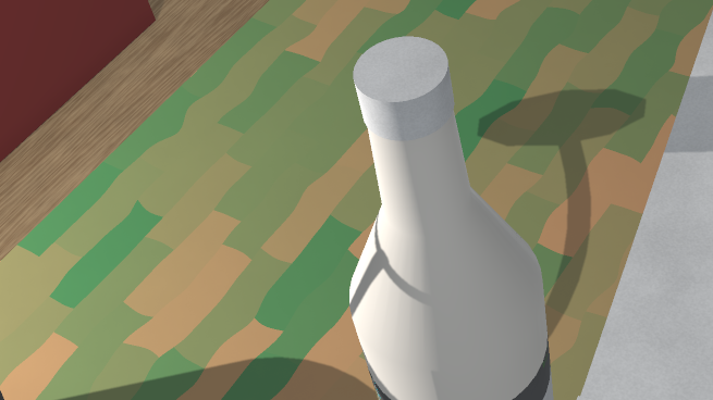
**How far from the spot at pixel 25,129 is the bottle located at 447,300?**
1730 mm

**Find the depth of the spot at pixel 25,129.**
2000 mm

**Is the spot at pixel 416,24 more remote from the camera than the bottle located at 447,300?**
yes

